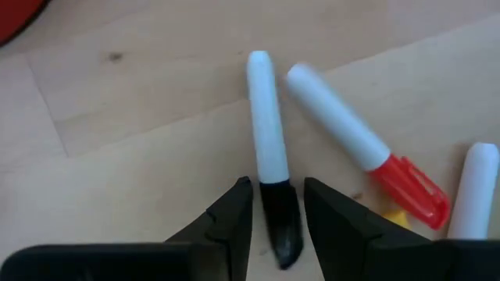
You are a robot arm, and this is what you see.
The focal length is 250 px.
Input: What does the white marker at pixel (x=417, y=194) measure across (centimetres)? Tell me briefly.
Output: The width across the white marker at pixel (x=417, y=194) works out to 1.2 centimetres.
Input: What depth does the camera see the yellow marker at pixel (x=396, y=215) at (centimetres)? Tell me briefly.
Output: In this image, the depth of the yellow marker at pixel (x=396, y=215) is roughly 10.4 centimetres.
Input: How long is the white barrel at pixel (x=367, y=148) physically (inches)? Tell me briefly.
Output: Along its longest axis, the white barrel at pixel (x=367, y=148) measures 1.9 inches.
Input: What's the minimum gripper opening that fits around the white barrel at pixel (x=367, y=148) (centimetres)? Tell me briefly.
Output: The white barrel at pixel (x=367, y=148) has a width of 1.1 centimetres.
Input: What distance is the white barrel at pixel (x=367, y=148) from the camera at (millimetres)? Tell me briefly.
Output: The white barrel at pixel (x=367, y=148) appears at a camera distance of 94 millimetres.
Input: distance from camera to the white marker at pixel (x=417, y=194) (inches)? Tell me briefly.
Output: The camera is separated from the white marker at pixel (x=417, y=194) by 3.7 inches.
